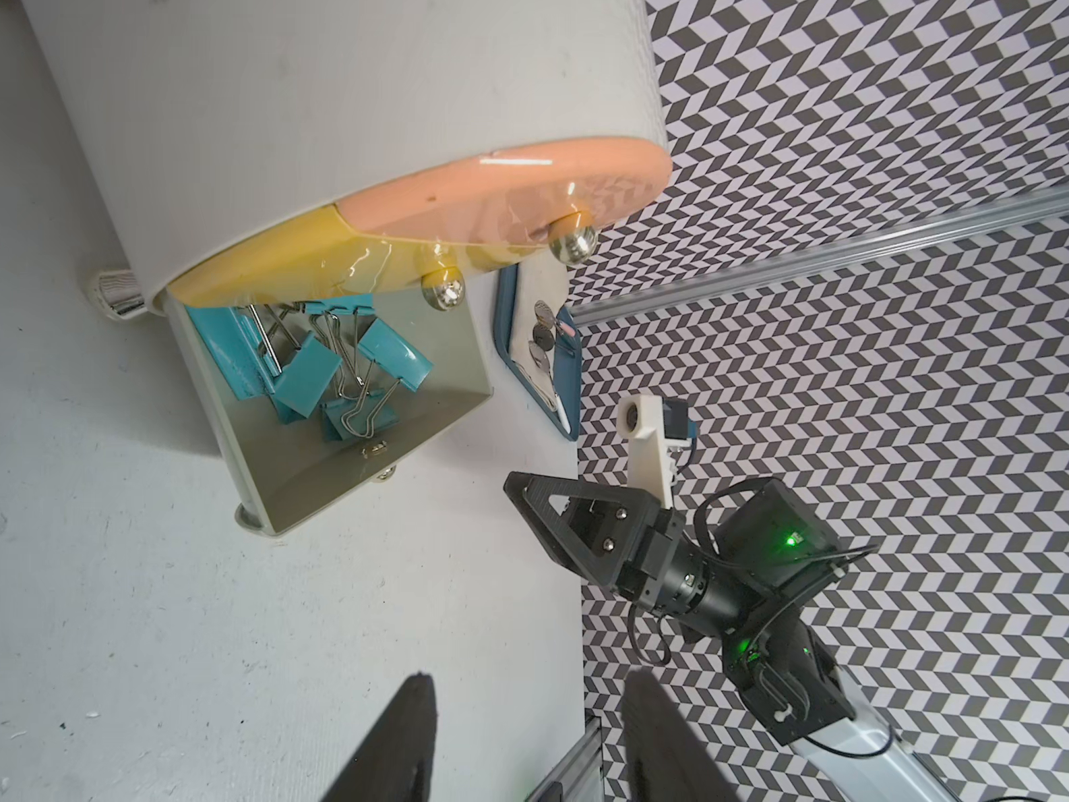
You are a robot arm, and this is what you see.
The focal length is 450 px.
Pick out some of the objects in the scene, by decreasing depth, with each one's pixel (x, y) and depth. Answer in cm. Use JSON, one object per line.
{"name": "blue tray", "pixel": [567, 363], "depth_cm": 83.0}
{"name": "teal binder clip", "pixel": [362, 304], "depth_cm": 32.5}
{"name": "teal binder clip", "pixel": [335, 427], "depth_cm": 30.6}
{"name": "teal binder clip", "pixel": [301, 384], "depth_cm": 28.2}
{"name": "teal binder clip", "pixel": [232, 341], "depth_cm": 24.2}

